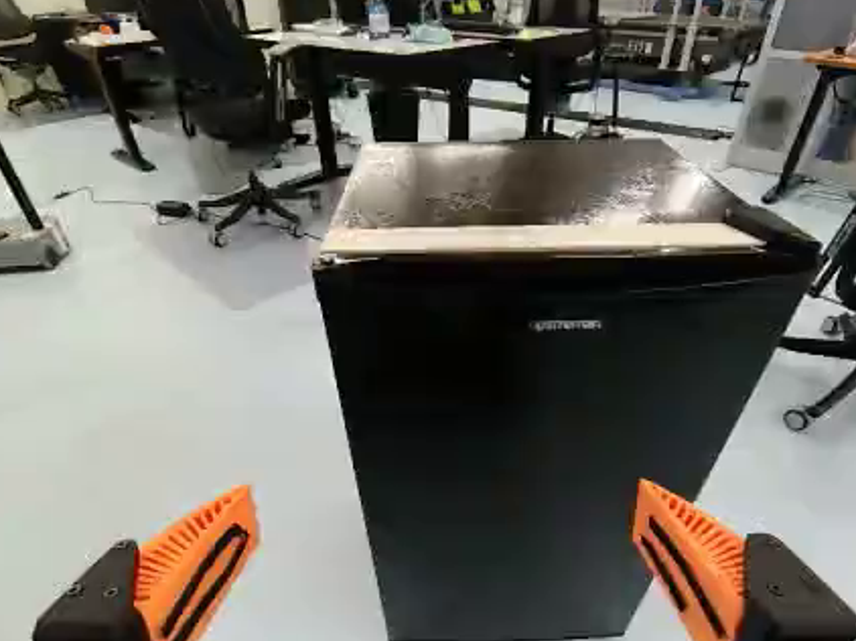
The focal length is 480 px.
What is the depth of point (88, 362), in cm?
170.2
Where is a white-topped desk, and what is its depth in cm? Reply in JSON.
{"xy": [477, 49], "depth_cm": 178.9}
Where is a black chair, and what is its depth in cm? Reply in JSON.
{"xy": [193, 27], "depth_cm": 171.7}
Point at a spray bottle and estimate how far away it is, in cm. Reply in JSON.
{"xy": [380, 5], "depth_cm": 205.6}
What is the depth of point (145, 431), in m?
1.423
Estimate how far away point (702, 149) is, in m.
3.573
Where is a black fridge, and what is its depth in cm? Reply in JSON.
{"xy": [558, 455], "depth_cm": 59.9}
